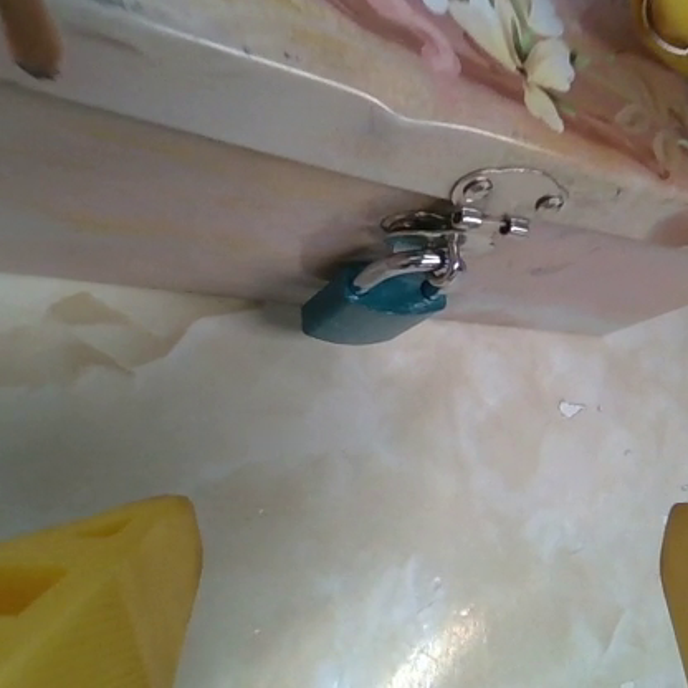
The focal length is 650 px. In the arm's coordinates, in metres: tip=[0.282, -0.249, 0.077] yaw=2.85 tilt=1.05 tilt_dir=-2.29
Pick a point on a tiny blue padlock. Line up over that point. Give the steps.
Tiny blue padlock: pixel (371, 305)
Where the gripper would land: (260, 558)
Gap right in the image ≈ 0.003 m
Gap up in the image ≈ 0.048 m
Image right, in the arm's axes = (cos(yaw), sin(yaw)) = (cos(2.85), sin(2.85)) = (-0.958, 0.287)
Image up, in the arm's axes = (-sin(yaw), cos(yaw)) = (-0.287, -0.958)
Move = gap right · image right + gap up · image up = 0.003 · (-0.958, 0.287) + 0.048 · (-0.287, -0.958) = (-0.017, -0.045) m
Target = tip + move = (0.282, -0.249) + (-0.017, -0.045) = (0.265, -0.294) m
Distance to move = √((-0.017)² + (-0.045)²) = 0.048 m
Lined up before moving (within 0.02 m)? 0.048 ≥ 0.02, so no
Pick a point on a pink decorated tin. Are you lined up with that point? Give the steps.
Pink decorated tin: pixel (156, 176)
Where the gripper would land: (260, 558)
Gap right in the image ≈ -0.045 m
Gap up in the image ≈ 0.050 m
Image right, in the arm's axes = (cos(yaw), sin(yaw)) = (cos(2.85), sin(2.85)) = (-0.958, 0.287)
Image up, in the arm's axes = (-sin(yaw), cos(yaw)) = (-0.287, -0.958)
Move = gap right · image right + gap up · image up = -0.045 · (-0.958, 0.287) + 0.050 · (-0.287, -0.958) = (0.029, -0.061) m
Target = tip + move = (0.282, -0.249) + (0.029, -0.061) = (0.311, -0.310) m
Distance to move = √(0.029² + (-0.061)²) = 0.068 m
Lined up (within 0.02 m)? 0.068 ≥ 0.02, so no
